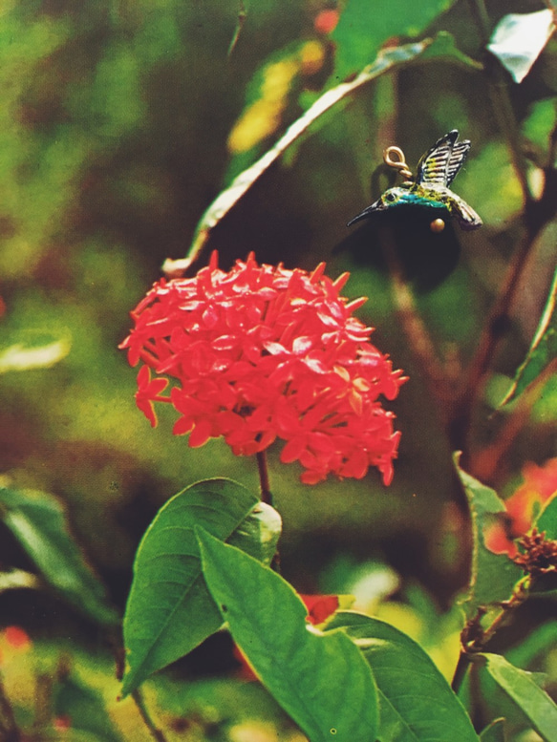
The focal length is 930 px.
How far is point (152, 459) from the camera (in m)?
0.16
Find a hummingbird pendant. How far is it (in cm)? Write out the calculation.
Pixel: (429, 183)
Edges: (348, 222), (469, 149)
Size in the image = sqrt((469 - 348)**2 + (222 - 149)**2) = 141 px
Actual size ~ 2.5 cm
Depth = focal length * actual size / size in the image = 930 * 2.5 / 141 = 16.5 cm
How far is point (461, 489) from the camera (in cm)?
16.3
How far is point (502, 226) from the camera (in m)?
0.17
